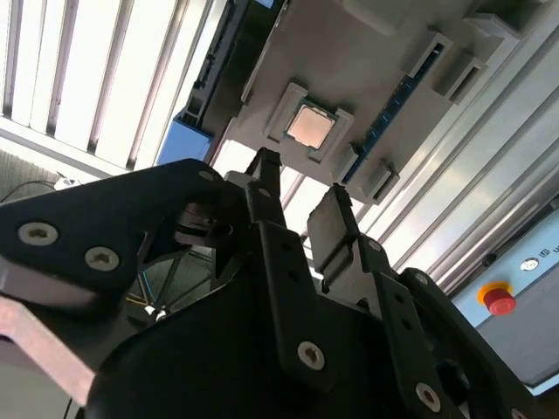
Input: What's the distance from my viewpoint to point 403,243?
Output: Measured from the camera, point 403,243 is 0.40 metres away.
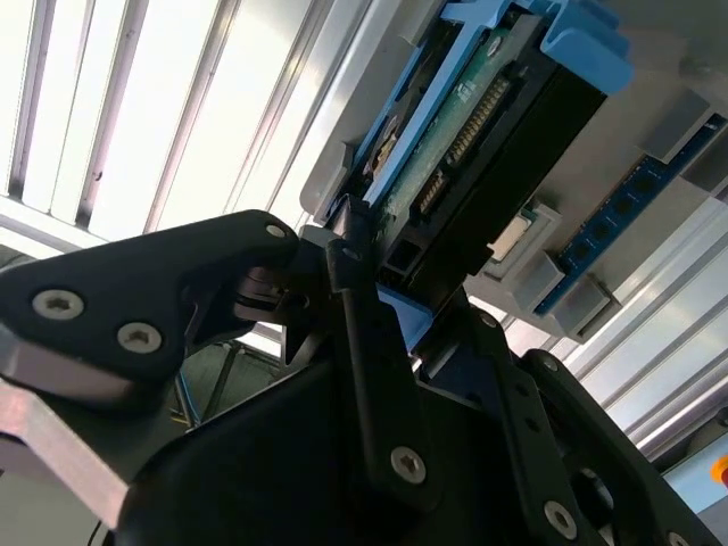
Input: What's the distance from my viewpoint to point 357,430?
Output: Measured from the camera, point 357,430 is 0.07 metres away.
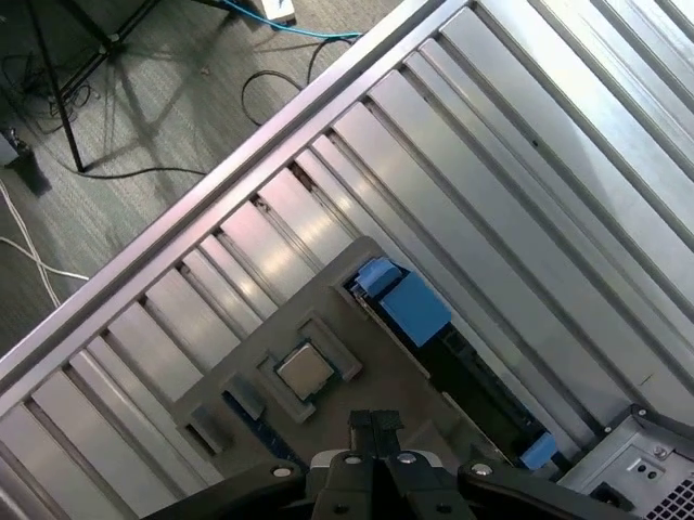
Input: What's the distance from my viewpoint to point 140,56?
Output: Measured from the camera, point 140,56 is 1.18 metres away.
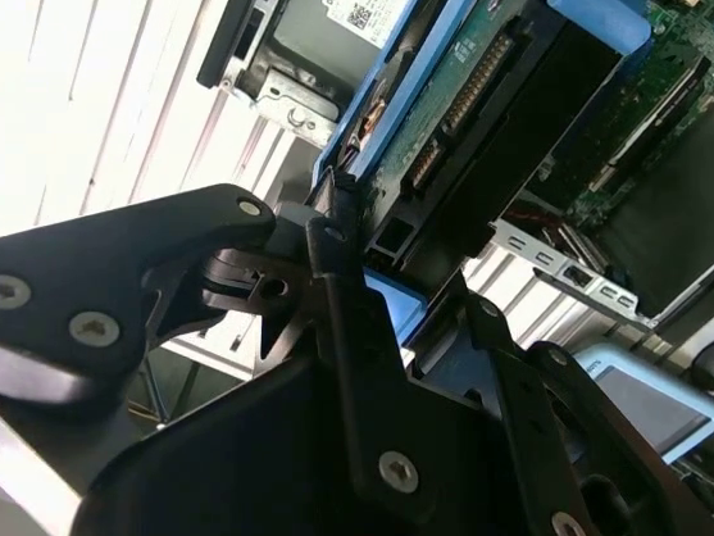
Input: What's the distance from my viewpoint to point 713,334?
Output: Measured from the camera, point 713,334 is 0.57 metres away.
